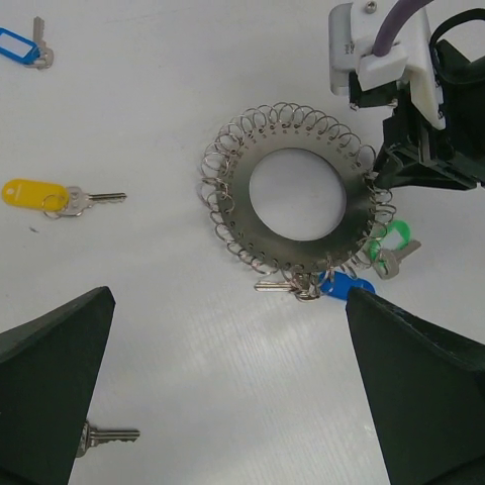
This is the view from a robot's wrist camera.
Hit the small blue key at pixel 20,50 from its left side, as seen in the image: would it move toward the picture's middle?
yes
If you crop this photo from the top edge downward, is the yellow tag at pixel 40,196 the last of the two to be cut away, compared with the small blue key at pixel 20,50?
yes
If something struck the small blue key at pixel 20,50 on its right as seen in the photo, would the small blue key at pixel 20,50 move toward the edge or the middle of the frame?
the edge
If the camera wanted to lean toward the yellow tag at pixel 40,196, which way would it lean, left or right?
left
